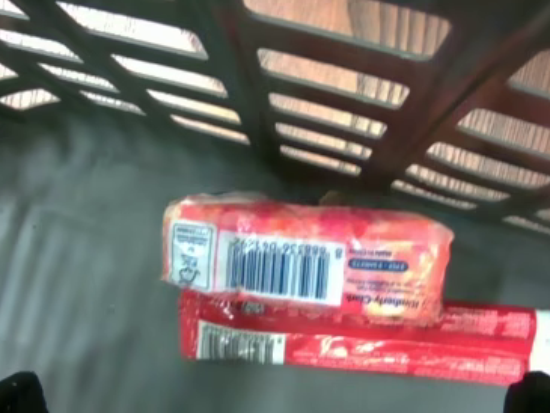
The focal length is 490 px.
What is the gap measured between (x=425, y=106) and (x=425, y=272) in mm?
48

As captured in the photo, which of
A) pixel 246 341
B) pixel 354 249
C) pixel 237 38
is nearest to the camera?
pixel 237 38

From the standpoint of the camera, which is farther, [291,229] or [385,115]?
[291,229]

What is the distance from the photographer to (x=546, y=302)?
0.17m

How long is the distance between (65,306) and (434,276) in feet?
0.46

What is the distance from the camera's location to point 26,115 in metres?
0.18

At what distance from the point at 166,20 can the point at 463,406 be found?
0.16 metres

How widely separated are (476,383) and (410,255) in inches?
3.27

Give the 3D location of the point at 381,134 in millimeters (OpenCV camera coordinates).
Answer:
(25, -16, 113)

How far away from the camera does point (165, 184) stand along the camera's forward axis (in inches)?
7.21

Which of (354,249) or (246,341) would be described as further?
(246,341)

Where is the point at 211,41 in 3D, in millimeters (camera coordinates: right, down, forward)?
(-11, -30, 90)

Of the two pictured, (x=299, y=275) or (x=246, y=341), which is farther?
(x=246, y=341)

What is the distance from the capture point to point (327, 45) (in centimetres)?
7.8

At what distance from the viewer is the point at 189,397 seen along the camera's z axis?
0.599 ft

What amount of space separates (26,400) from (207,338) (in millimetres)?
91

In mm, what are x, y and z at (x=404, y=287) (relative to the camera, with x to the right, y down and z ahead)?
(32, 20, 121)

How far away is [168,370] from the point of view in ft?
0.60

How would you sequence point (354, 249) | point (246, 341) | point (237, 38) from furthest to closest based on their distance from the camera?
point (246, 341)
point (354, 249)
point (237, 38)

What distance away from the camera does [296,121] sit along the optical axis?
12.4 centimetres

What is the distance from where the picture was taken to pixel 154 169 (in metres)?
0.18

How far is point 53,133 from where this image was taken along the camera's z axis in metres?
0.19

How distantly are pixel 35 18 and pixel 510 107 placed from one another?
0.09 metres
